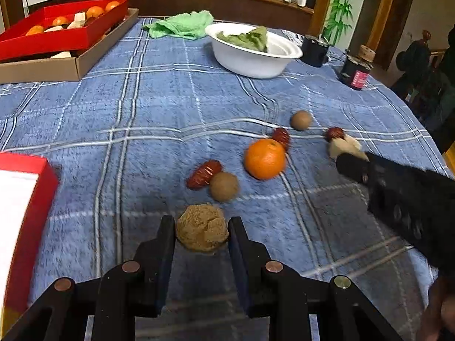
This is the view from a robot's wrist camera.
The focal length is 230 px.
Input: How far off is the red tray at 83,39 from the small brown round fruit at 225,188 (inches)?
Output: About 11.5 inches apart.
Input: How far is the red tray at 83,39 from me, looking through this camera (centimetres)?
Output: 26.5 centimetres from the camera.
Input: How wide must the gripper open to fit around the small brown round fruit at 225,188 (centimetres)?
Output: Roughly 2.2 centimetres.
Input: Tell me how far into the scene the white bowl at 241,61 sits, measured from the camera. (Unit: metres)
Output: The camera is 0.281 metres from the white bowl at 241,61.
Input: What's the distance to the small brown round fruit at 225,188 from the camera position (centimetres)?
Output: 16.1 centimetres or so.
